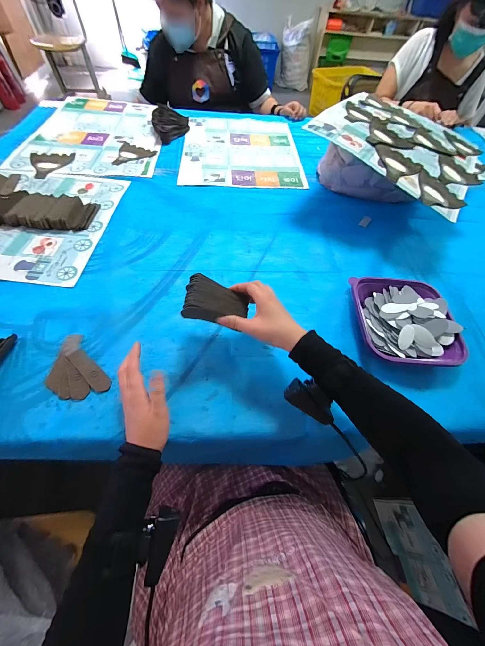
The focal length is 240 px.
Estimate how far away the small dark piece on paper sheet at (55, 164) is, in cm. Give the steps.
Opposite edges: (29, 159), (74, 160)
True span ≈ 12.9 cm
Span in pixels = √((74 - 29)² + (160 - 159)²) = 45 px
Distance = focal length · true span / span in pixels = 240 · 12.9 / 45 = 68.8 cm
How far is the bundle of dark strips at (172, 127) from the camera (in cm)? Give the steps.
Opposite edges: (166, 105), (166, 145)
True span ≈ 13.3 cm
Span in pixels = 145 - 105 = 40 px
Distance = focal length · true span / span in pixels = 240 · 13.3 / 40 = 79.8 cm
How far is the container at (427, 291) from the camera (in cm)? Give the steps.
Opposite edges: (349, 278), (465, 361)
True span ≈ 27.4 cm
Span in pixels = √((465 - 349)² + (361 - 278)²) = 143 px
Distance = focal length · true span / span in pixels = 240 · 27.4 / 143 = 46.0 cm
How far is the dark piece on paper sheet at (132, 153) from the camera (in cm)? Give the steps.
Opposite edges: (112, 162), (157, 153)
True span ≈ 14.8 cm
Span in pixels = √((157 - 112)² + (162 - 153)²) = 46 px
Distance = focal length · true span / span in pixels = 240 · 14.8 / 46 = 77.2 cm
